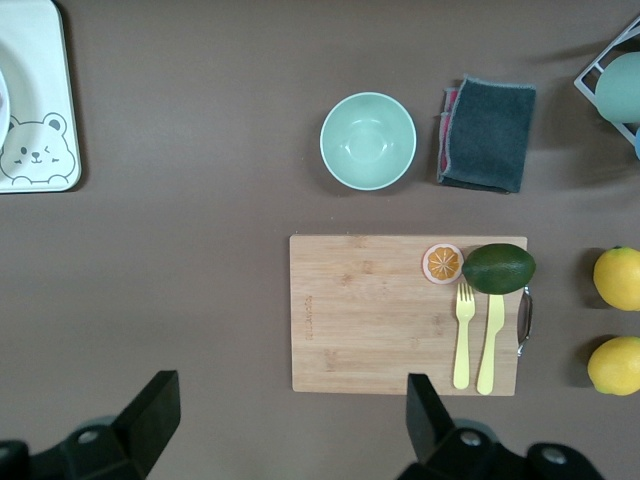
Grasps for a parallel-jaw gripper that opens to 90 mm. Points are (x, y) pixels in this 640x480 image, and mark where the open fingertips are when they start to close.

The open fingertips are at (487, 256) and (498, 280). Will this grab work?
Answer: No

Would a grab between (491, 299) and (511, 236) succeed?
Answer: Yes

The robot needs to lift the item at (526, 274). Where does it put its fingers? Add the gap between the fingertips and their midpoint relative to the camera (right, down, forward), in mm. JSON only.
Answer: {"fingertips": [[485, 237], [504, 296]], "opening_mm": 84, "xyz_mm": [229, 34, 510]}

